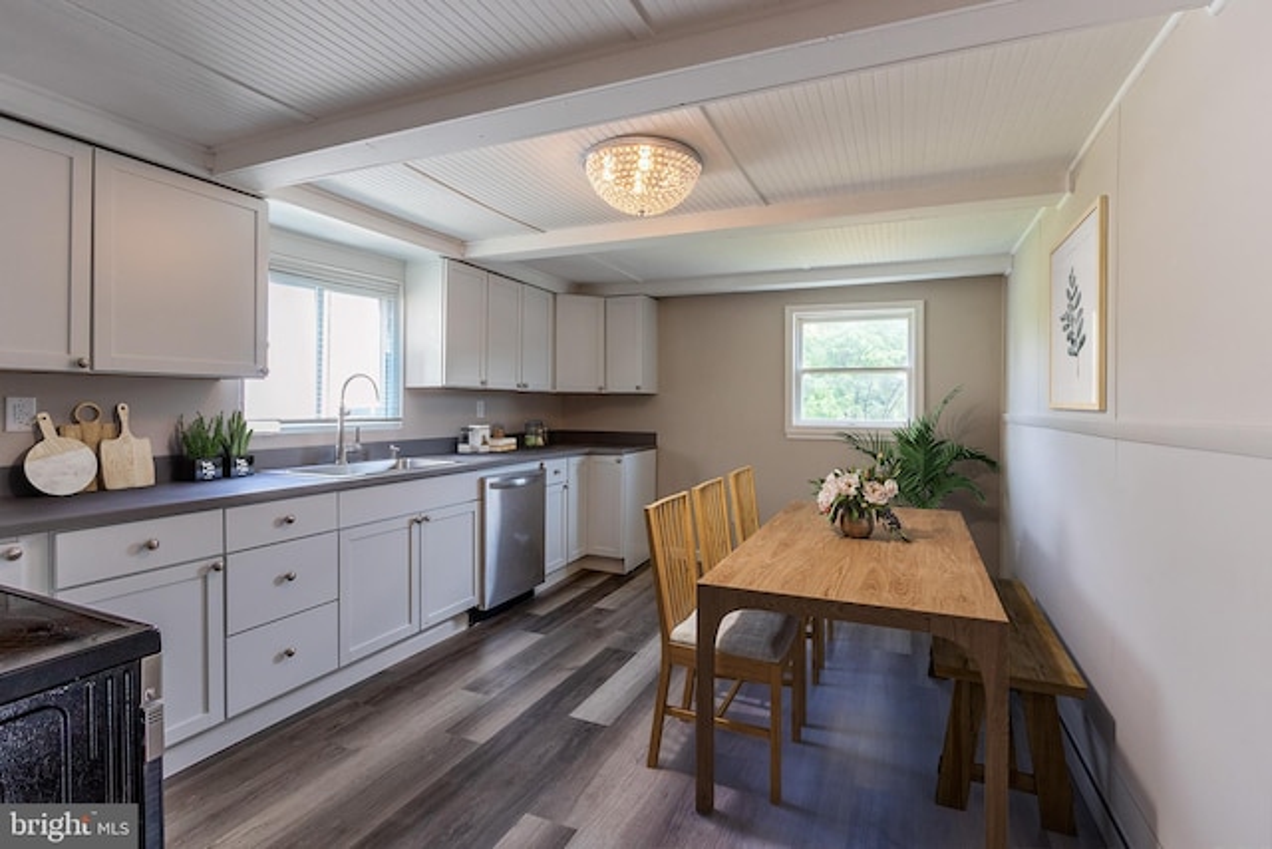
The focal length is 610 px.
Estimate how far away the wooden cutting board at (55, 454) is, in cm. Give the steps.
Endpoints: (47, 412), (47, 495)
True size ~ 29.0 cm
Size in pixels = 495 - 412 = 83 px
Depth = focal length * true size / size in pixels = 610 * 29.0 / 83 = 213.1 cm
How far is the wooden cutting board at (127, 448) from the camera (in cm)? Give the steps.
Endpoints: (121, 403), (128, 489)
True size ~ 33.0 cm
Size in pixels = sqrt((128 - 121)**2 + (489 - 403)**2) = 86 px
Depth = focal length * true size / size in pixels = 610 * 33.0 / 86 = 234.1 cm
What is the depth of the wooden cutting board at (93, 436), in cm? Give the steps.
Endpoints: (70, 414), (103, 487)
True size ~ 29.8 cm
Size in pixels = sqrt((103 - 70)**2 + (487 - 414)**2) = 80 px
Depth = focal length * true size / size in pixels = 610 * 29.8 / 80 = 227.2 cm
